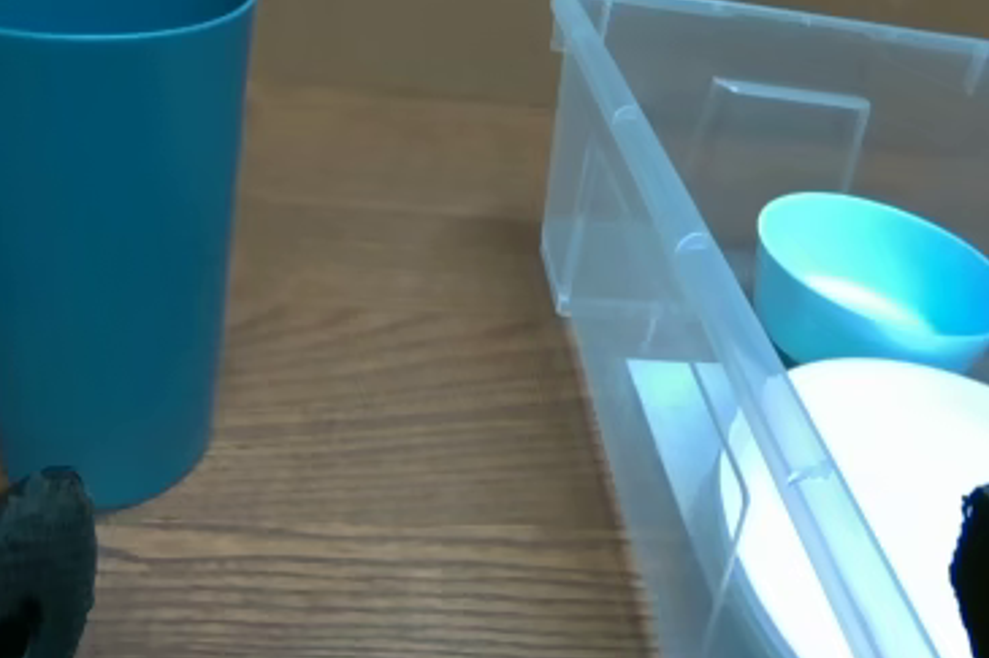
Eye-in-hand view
In a per-half count of items, which half's total, left or right, does the container located at column 651, row 293 add to? right
If the gripper pushed the blue cup located at column 71, row 201 sideways away from itself, which way would the blue cup located at column 71, row 201 slide, right or left, from the camera's view? left
